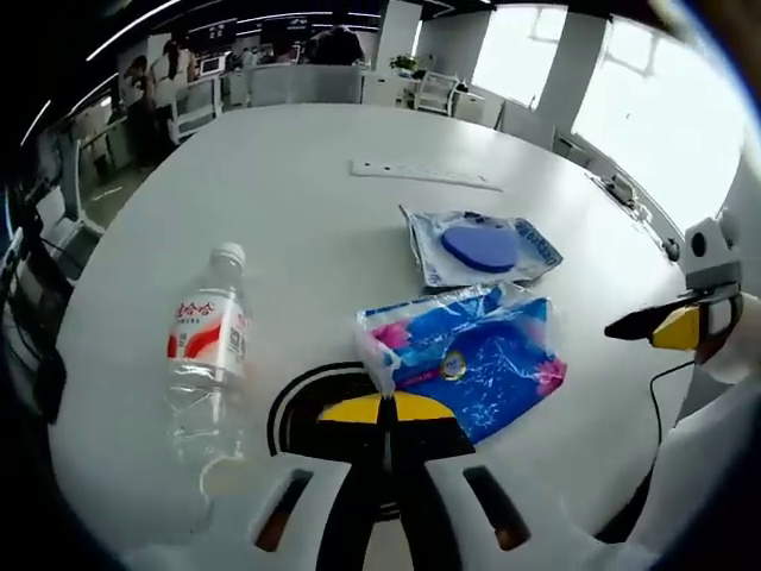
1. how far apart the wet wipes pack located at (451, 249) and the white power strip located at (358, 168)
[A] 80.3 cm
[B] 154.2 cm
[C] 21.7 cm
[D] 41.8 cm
C
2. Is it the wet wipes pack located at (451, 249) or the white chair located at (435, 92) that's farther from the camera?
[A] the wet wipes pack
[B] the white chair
B
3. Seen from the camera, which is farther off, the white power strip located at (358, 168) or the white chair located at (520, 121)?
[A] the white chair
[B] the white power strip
A
